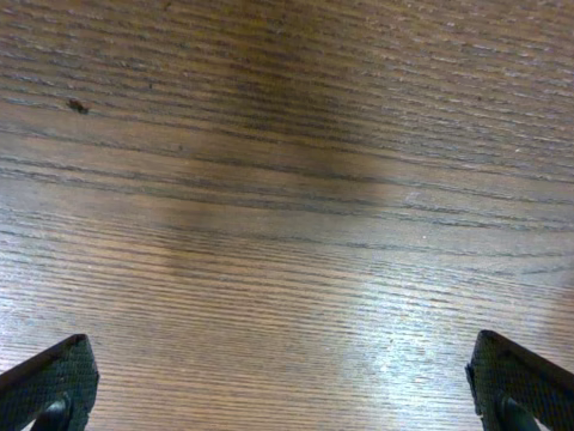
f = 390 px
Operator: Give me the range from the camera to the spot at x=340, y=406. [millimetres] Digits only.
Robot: 146
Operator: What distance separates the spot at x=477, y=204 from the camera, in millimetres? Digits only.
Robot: 121
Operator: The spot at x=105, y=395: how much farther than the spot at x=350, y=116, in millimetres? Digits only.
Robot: 26
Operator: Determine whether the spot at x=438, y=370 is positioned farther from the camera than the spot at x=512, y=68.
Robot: yep
